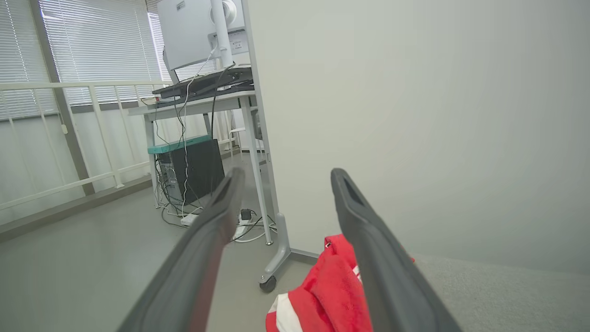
Input: Can you tell me whether the spot at pixel (286, 114) or the spot at pixel (164, 106) is closer to the camera?
A. the spot at pixel (164, 106) B. the spot at pixel (286, 114)
Output: B
Input: Guess how far the computer tower at (193, 170) is from the lens.
A. 1023 millimetres B. 597 millimetres C. 1753 millimetres
Output: C
Input: how about the spot at pixel (478, 266), is it farther than 200 millimetres from the camera
A. Yes B. No
Output: A
Input: how far the computer tower at (193, 170) from the garment at (322, 285)
A. 2403 millimetres B. 1191 millimetres C. 1691 millimetres D. 3414 millimetres
Output: C
Input: Could you estimate how far the spot at pixel (492, 89) is from the camera?
A. 364 millimetres B. 543 millimetres C. 245 millimetres D. 164 millimetres
Output: B
